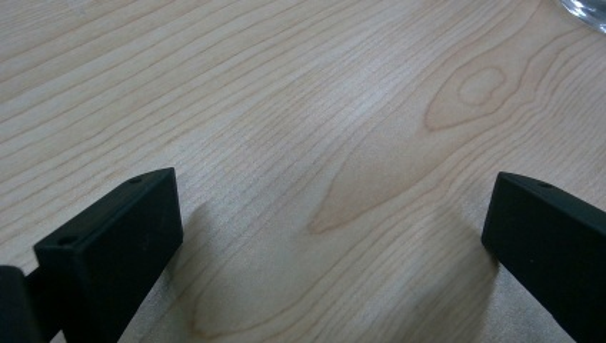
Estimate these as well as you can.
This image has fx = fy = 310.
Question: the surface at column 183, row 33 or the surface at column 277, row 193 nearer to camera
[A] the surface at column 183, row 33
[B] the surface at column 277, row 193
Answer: B

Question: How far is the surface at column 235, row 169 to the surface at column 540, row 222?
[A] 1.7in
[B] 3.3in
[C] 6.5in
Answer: B

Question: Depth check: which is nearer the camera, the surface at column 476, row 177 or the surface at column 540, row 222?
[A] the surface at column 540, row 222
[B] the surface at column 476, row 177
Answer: A

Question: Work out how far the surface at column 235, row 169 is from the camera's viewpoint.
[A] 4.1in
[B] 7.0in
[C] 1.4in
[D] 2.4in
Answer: A

